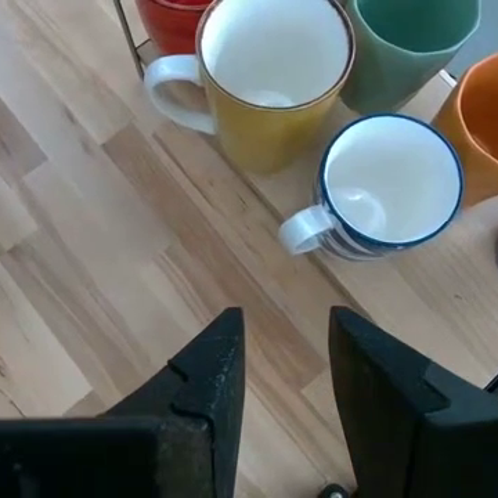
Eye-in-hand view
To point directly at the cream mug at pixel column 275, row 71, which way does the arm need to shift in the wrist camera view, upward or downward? up
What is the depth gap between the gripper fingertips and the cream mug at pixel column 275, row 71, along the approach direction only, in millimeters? approximately 196 mm
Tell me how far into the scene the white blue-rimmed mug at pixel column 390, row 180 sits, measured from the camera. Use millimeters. approximately 323 mm
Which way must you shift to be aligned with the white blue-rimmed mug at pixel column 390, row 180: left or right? right
